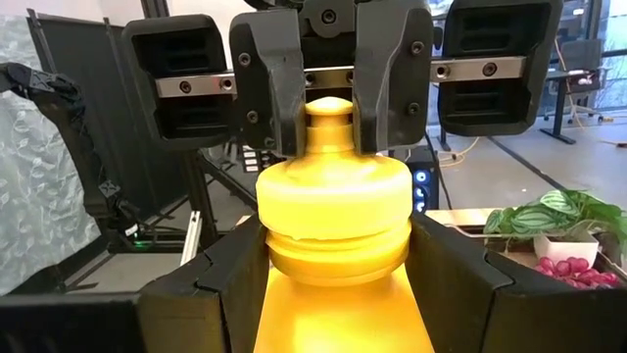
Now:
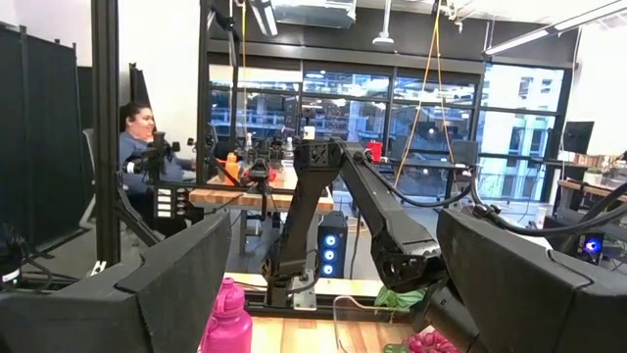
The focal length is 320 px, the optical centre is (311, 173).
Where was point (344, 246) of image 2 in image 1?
[436, 181]
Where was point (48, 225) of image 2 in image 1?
[164, 192]
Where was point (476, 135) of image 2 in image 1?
[597, 32]
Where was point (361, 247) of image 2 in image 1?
[457, 180]
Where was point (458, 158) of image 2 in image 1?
[573, 64]
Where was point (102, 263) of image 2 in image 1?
[196, 213]
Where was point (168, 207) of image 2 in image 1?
[255, 161]
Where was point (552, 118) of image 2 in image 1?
out of view
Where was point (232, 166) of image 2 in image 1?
hidden
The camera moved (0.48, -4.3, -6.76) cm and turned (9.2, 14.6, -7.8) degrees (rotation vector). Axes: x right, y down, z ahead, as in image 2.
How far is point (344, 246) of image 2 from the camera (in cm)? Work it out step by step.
Match in image 1: (436, 181)
Lens distortion: small
With the camera's turn undone = (436, 181) rotated by (-9.2, -14.6, 7.8) degrees = (345, 242)
Shift in y = 242 - 246 = -4 px, too small to triangulate
Depth by eye: about 246.8 cm
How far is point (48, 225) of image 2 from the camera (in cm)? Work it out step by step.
Match in image 1: (164, 192)
Lens distortion: small
With the camera's turn undone = (164, 192) rotated by (-9.2, -14.6, 7.8) degrees = (40, 222)
Shift in x = 40 - 48 = -8 px, too small to triangulate
Depth by eye: about 274.6 cm
